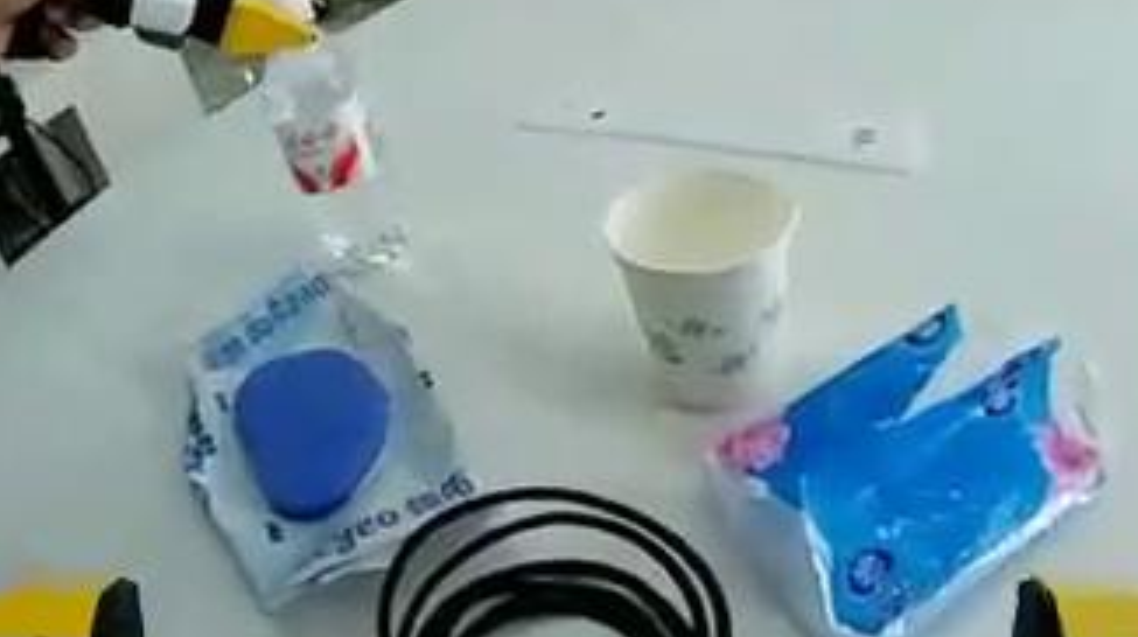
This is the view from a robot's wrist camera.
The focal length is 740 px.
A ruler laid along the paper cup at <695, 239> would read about 101 mm.
